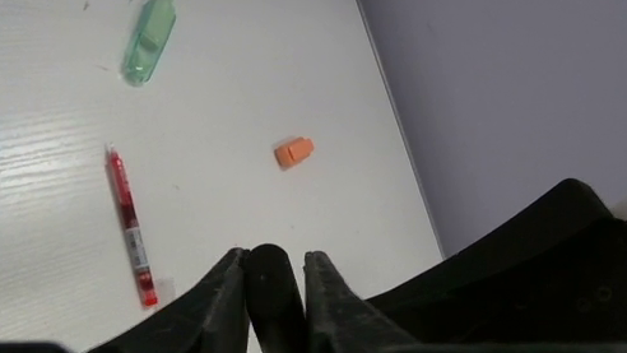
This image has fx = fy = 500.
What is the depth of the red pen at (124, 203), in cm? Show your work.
Real size ~ 12.2 cm
Opposite edges: (110, 145), (151, 306)
Apparent size = sqrt((151 - 110)**2 + (306 - 145)**2) = 166 px
Distance = focal length * real size / apparent size = 500 * 12.2 / 166 = 36.7 cm
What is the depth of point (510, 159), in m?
0.715
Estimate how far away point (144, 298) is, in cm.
35.7
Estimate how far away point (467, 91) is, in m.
0.729
